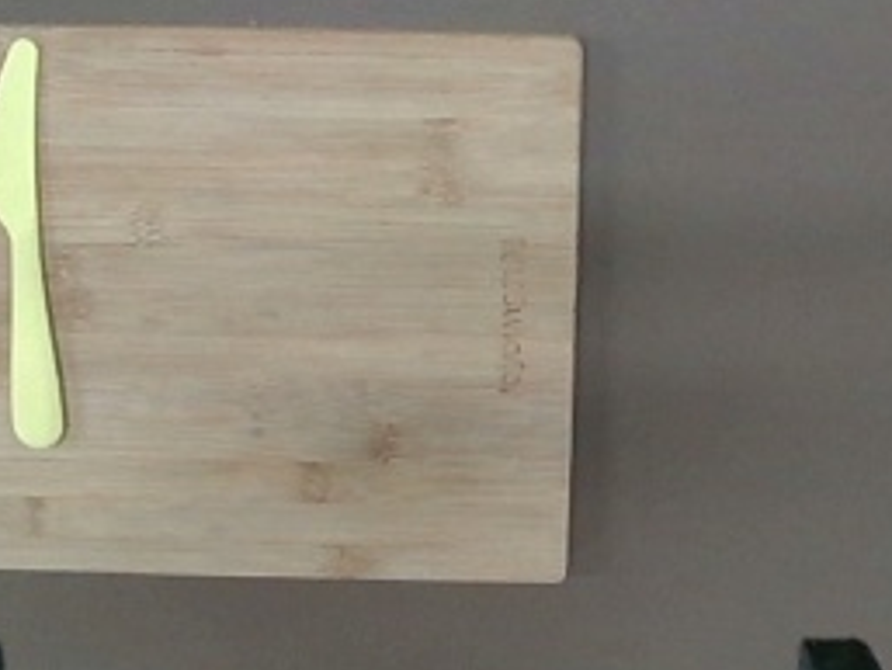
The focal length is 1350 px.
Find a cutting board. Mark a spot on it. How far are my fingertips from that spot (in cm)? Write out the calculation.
Where the fingertips would meet: pixel (405, 669), depth ≈ 16.4 cm
Cutting board: pixel (314, 230), depth ≈ 56.0 cm
Ahead = object depth - fingertip depth = 56.0 - 16.4 = 39.6 cm
Right of the fingertips ≈ -6.3 cm
Down from the fingertips ≈ -3.3 cm
Total distance = sqrt(ahead^2 + right^2 + down^2) = sqrt(39.6^2 + (-6.3)^2 + (-3.3)^2) = 40.2 cm
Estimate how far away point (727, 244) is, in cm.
57.2
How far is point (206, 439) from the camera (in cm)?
57.5
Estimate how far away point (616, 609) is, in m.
0.598
